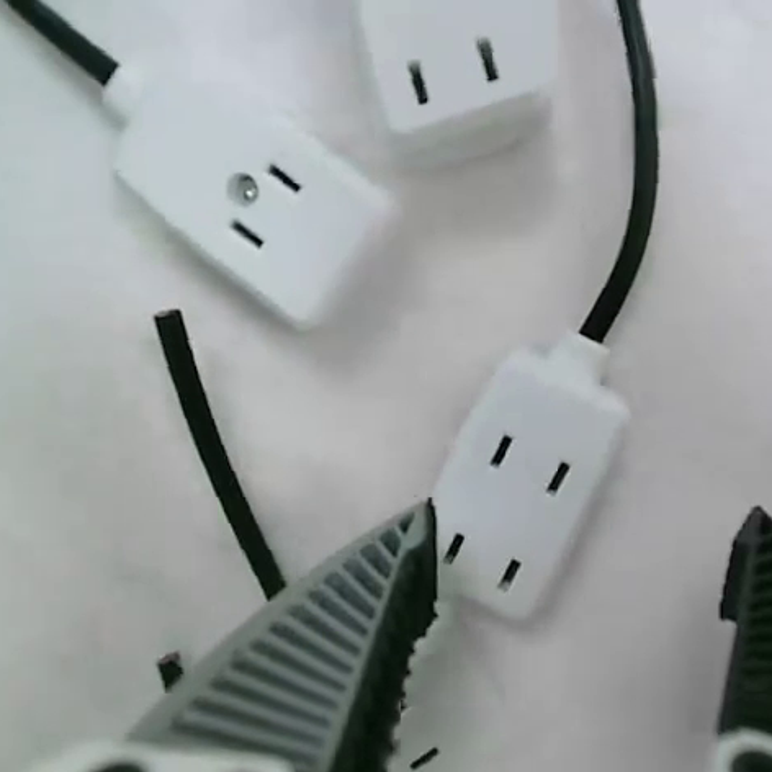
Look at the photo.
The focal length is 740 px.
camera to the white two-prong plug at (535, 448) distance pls 0.157 m
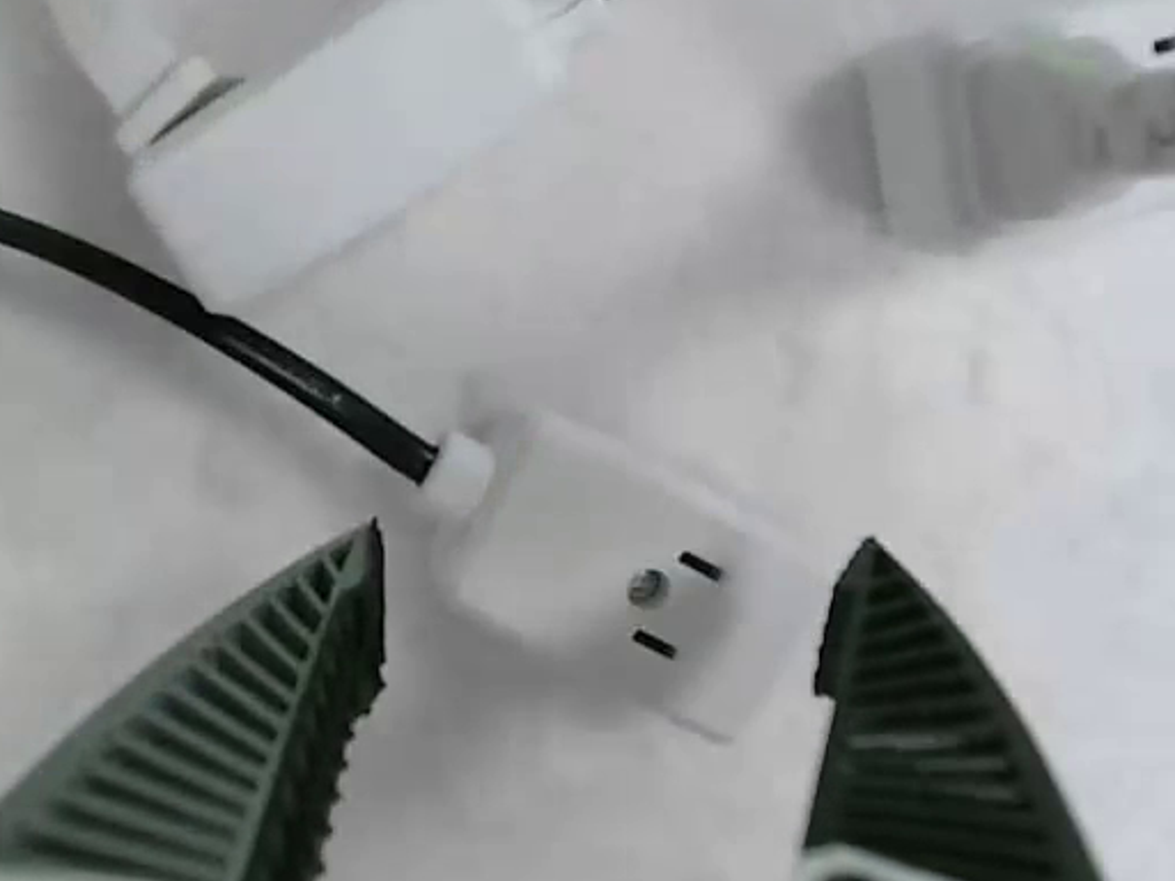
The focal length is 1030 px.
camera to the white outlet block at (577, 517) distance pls 0.138 m
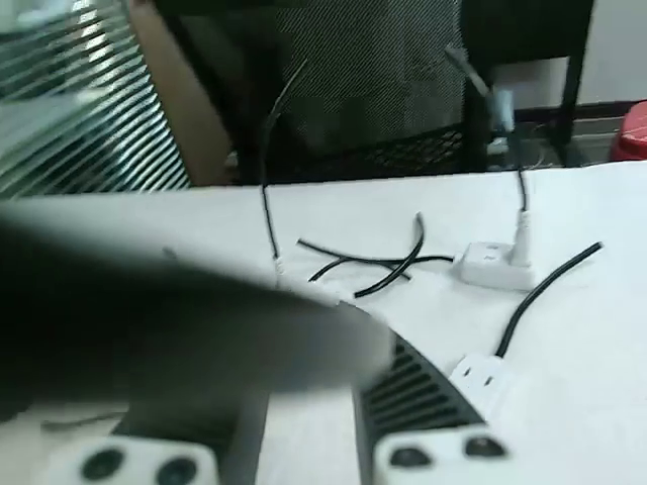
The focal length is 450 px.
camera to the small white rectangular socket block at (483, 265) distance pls 0.319 m
